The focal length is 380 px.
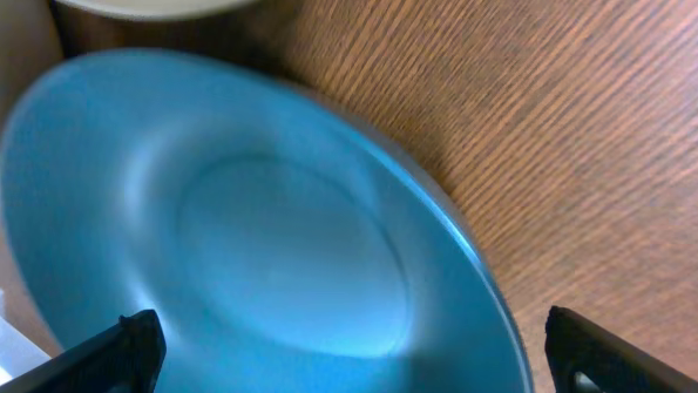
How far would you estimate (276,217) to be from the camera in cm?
15.6

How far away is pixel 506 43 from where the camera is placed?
0.104 m

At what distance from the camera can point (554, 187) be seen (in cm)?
11.6

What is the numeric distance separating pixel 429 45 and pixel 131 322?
10.7 cm

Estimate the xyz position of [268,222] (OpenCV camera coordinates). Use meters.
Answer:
(-0.034, 0.011, 0.159)

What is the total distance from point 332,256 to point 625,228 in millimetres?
99

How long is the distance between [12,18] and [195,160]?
7.7 centimetres

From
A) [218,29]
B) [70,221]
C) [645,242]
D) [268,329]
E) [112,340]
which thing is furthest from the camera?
[268,329]

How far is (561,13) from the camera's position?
0.097 metres

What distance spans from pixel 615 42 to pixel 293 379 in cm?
18.8

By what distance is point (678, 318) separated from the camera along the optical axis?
4.70 inches

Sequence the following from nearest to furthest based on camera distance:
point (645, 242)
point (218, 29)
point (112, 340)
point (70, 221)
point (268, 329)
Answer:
point (112, 340) → point (645, 242) → point (218, 29) → point (70, 221) → point (268, 329)

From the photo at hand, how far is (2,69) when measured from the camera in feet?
0.423

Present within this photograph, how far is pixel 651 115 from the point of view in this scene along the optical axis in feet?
0.326

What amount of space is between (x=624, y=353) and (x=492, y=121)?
6.9cm

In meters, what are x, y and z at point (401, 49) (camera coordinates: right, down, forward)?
(0.016, -0.045, 0.115)

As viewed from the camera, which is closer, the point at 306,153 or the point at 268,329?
the point at 306,153

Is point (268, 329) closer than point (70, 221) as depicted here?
No

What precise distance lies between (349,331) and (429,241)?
6.7 centimetres

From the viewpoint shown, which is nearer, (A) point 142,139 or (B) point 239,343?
(A) point 142,139

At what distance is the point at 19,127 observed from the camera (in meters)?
0.119

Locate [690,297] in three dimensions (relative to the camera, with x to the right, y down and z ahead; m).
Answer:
(0.103, 0.030, 0.115)

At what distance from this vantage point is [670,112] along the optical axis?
0.320ft
